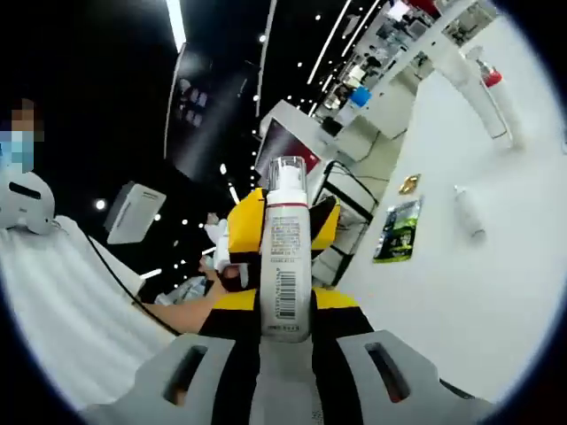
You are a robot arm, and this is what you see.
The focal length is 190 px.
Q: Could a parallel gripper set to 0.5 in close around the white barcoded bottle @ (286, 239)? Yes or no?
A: no
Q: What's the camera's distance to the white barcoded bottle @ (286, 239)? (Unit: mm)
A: It's about 109 mm away.
